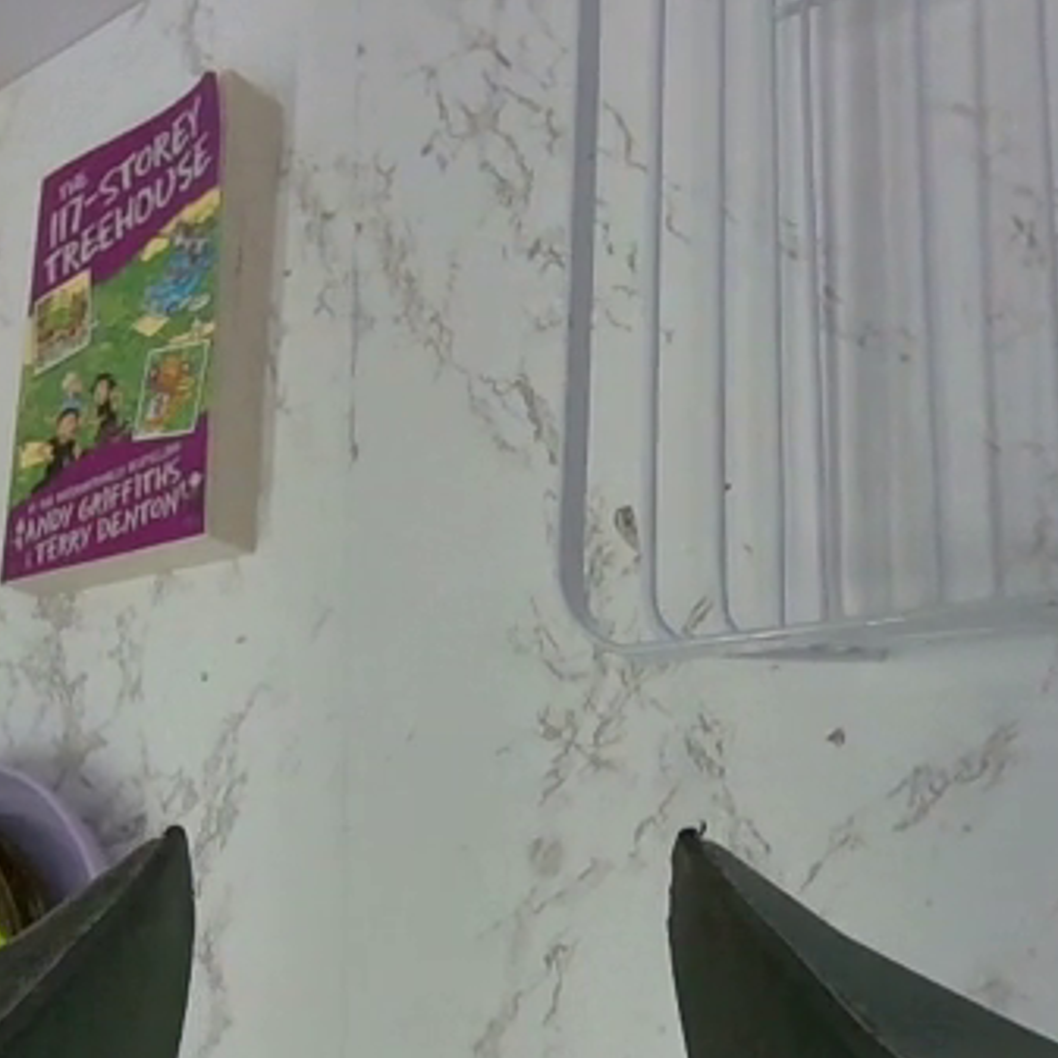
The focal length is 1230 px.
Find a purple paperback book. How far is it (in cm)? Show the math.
Pixel: (124, 334)
Endpoints: (124, 576), (173, 98)
Size in pixels = √((173 - 124)² + (576 - 98)²) = 481 px
Actual size ≈ 20.5 cm
Distance = focal length · actual size / size in pixels = 1230 · 20.5 / 481 = 52.4 cm
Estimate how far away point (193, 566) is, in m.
0.50
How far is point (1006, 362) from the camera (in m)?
0.33
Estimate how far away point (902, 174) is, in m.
0.35
